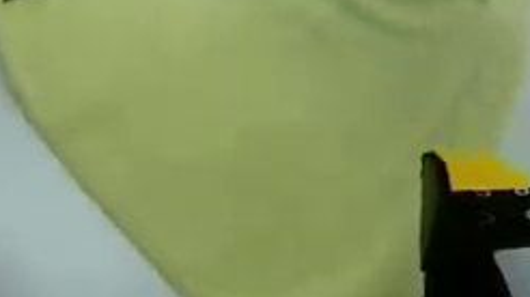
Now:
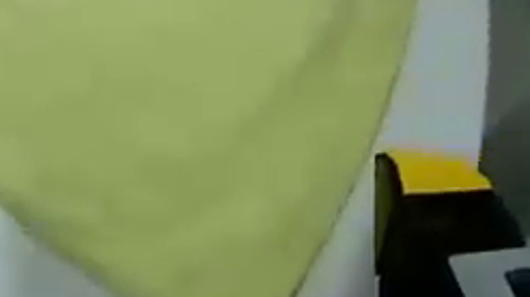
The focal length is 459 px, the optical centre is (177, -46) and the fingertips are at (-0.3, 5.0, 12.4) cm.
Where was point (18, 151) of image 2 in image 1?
[148, 195]
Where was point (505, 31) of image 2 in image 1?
out of view
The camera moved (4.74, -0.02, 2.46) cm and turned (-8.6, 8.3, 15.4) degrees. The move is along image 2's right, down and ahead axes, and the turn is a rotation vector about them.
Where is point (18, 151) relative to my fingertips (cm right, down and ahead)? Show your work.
Same point in image 1: (148, 195)
Lens distortion: too large to triangulate
Estimated depth ≈ 14.5 cm
Right of the camera ≈ -5.6 cm
Down from the camera ≈ 7.0 cm
Offset = (right, down, depth) − fingertips = (-5.6, 7.0, 14.5) − (-0.3, 5.0, 12.4) = (-5.3, 2.0, 2.1) cm
If I closed now, would that point be between the fingertips? no
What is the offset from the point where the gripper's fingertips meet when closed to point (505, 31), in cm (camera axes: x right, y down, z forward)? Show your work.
Same point in image 1: out of view, so can't triangulate
Estimated depth ≈ 19.1 cm
Right of the camera ≈ 17.0 cm
Down from the camera ≈ 4.0 cm
Offset = (right, down, depth) − fingertips = (17.0, 4.0, 19.1) − (-0.3, 5.0, 12.4) = (17.3, -1.0, 6.7) cm
If I closed now, would that point be between the fingertips? no
